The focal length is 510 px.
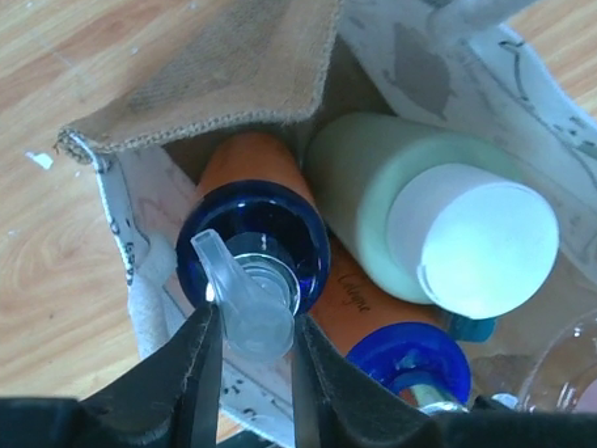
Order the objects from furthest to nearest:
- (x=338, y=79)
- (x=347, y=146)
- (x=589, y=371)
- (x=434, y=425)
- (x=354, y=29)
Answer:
1. (x=338, y=79)
2. (x=354, y=29)
3. (x=347, y=146)
4. (x=589, y=371)
5. (x=434, y=425)

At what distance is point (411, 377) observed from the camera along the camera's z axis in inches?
7.71

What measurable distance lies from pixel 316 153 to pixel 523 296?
14.1 cm

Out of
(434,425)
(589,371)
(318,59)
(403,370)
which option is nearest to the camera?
(434,425)

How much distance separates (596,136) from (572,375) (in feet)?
0.260

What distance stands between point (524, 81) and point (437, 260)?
0.063 m

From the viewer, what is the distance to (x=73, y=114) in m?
0.280

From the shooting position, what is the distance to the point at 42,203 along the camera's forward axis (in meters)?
0.289

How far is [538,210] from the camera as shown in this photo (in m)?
0.168

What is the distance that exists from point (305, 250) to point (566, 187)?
0.372 ft

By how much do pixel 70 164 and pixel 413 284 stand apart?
0.205 metres

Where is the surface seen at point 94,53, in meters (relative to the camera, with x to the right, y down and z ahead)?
(-0.110, -0.092, 0.273)

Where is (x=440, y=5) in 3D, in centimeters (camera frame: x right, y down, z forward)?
(4.3, -6.6, 16.4)

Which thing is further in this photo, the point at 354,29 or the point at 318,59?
the point at 354,29

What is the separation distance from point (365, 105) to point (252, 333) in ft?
0.651

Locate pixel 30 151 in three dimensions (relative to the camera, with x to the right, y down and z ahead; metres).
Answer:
(-0.151, -0.041, 0.280)

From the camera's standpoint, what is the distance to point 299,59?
169 millimetres

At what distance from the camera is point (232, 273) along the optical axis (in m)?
0.139

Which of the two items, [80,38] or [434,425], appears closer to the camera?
[434,425]

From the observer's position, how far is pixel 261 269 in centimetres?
15.0

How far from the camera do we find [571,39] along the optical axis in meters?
0.319

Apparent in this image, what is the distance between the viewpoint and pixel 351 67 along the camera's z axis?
0.297 metres

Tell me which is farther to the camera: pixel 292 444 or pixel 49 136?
pixel 49 136
